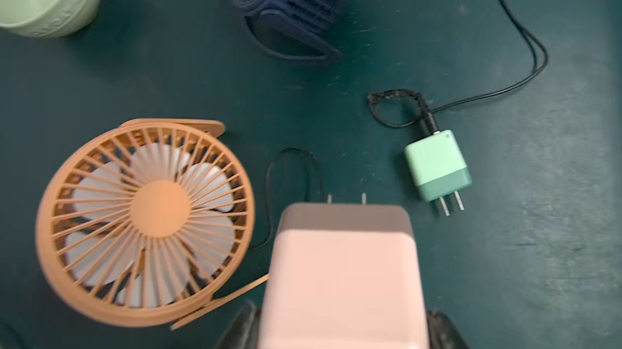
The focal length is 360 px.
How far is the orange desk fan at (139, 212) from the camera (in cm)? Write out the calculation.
Physical span ≈ 13.1 cm
Endpoints: (103, 134), (190, 321)
Apparent span = √((190 - 103)² + (321 - 134)²) = 206 px
Depth = focal length · physical span / apparent span = 360 · 13.1 / 206 = 22.9 cm
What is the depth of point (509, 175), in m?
0.30
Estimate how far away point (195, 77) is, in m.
0.36
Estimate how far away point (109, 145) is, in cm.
24.9
